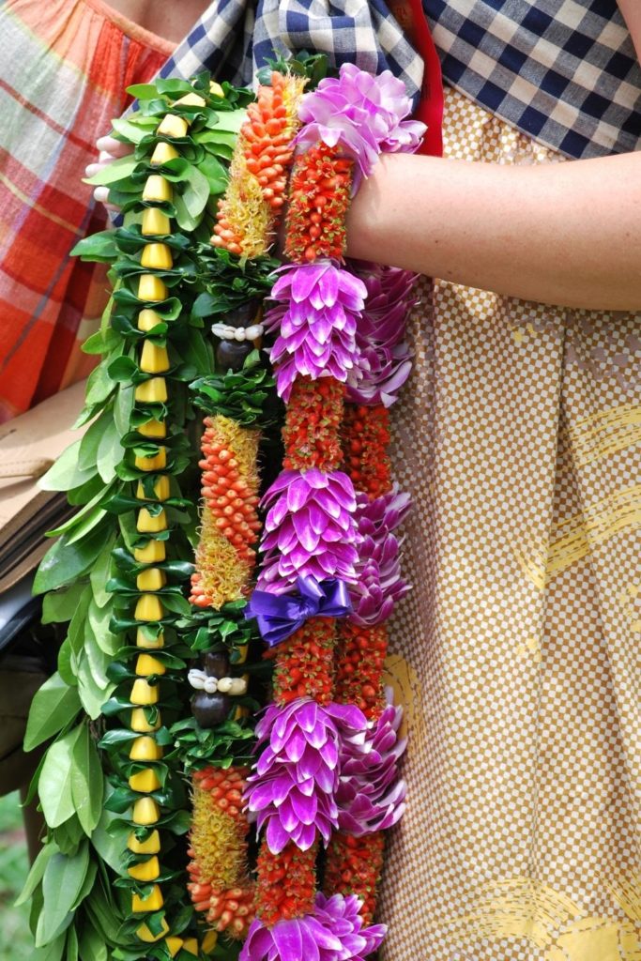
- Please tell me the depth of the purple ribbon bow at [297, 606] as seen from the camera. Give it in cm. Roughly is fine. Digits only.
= 98
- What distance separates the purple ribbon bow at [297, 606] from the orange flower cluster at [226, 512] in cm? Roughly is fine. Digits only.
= 7
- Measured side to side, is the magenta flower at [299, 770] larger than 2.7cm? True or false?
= True.
